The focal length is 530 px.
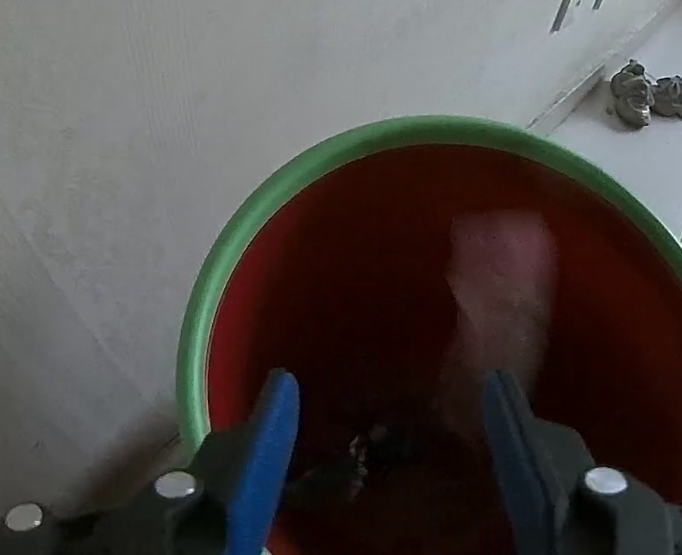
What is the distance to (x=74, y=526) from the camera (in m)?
0.074

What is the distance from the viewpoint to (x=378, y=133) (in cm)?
24.1

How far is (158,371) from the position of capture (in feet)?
1.419

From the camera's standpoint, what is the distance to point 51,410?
34.3 centimetres

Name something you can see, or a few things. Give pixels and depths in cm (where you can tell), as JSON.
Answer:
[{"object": "blurred pink wrapper", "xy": [498, 293]}, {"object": "wall", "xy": [51, 9], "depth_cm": 17.5}]

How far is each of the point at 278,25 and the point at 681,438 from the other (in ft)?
1.009

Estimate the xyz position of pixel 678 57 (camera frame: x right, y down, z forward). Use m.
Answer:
(0.981, -0.641, 1.227)

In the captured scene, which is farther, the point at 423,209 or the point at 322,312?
the point at 322,312

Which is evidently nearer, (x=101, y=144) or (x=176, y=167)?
(x=101, y=144)

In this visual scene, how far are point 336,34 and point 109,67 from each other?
0.545 feet

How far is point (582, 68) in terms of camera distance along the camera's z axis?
904 mm

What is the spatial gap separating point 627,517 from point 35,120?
0.252m

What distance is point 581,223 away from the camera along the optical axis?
0.257 m

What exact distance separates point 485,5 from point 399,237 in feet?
1.011

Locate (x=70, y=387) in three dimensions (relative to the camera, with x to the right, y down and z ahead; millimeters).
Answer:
(-200, 82, 348)

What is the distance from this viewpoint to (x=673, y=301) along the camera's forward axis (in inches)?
8.73

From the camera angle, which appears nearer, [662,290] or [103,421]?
[662,290]

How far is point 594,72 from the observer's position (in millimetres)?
1004
